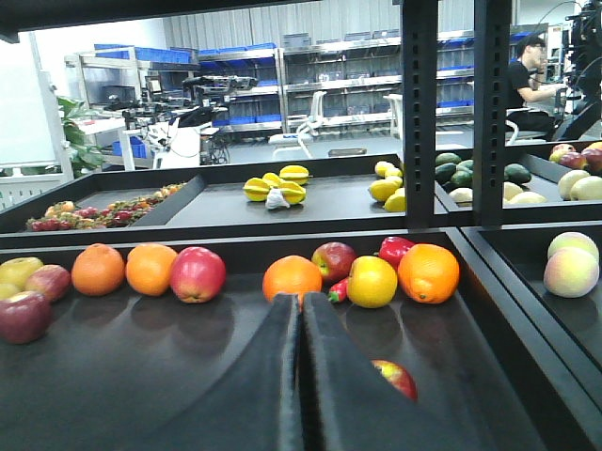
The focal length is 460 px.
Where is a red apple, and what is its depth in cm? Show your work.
Position in the image: (198, 279)
Edges: (184, 300), (209, 251)
Apparent size = sqrt((209 - 184)**2 + (300 - 251)**2) = 55 px
True size ~ 9.2 cm
Distance = focal length * true size / apparent size = 460 * 9.2 / 55 = 76.9 cm
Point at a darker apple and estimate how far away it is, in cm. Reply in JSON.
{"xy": [51, 281], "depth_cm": 84.4}
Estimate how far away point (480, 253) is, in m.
0.753
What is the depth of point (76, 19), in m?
1.246
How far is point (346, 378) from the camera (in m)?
0.078
